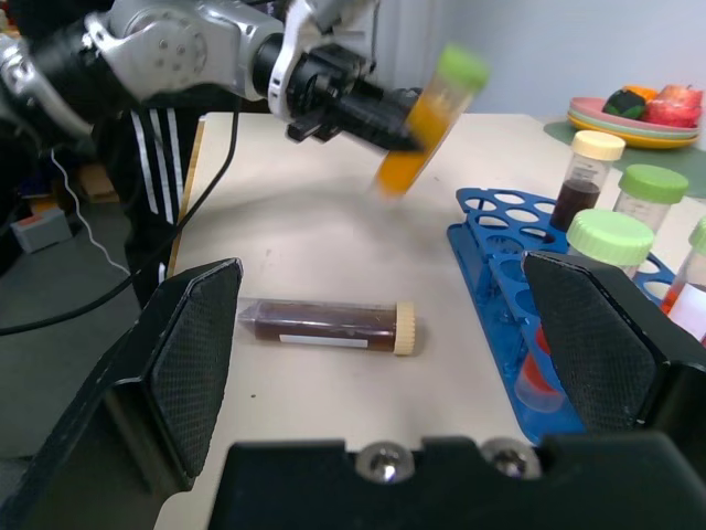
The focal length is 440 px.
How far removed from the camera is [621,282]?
76mm

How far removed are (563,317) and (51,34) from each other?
33.4cm

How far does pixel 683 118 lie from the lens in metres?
0.670

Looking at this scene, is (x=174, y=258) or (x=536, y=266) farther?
(x=174, y=258)

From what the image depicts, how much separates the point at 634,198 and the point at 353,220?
0.236 metres

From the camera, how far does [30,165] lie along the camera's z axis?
0.300 m

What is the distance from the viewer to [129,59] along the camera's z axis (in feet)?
0.882

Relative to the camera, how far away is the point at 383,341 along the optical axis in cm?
26.4

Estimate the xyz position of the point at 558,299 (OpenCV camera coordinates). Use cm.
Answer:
(4.2, 0.7, 8.7)

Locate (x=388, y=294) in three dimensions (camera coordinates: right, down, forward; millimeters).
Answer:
(30, 23, 331)

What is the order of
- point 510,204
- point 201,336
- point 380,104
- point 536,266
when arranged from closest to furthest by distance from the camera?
point 201,336 → point 536,266 → point 380,104 → point 510,204

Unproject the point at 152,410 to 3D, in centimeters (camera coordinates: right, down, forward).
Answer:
(-2.8, 2.1, 6.1)

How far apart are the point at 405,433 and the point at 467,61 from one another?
21.1 cm

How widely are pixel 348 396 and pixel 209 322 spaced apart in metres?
0.184

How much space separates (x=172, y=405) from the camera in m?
0.064

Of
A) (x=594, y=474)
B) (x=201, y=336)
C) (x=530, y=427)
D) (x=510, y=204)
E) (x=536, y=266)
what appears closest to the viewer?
(x=594, y=474)

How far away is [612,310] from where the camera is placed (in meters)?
0.071

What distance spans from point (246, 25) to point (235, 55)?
21mm

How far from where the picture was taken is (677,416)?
0.062m

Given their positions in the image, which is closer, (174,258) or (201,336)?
(201,336)

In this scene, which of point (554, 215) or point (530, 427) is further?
point (554, 215)

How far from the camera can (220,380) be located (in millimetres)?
84
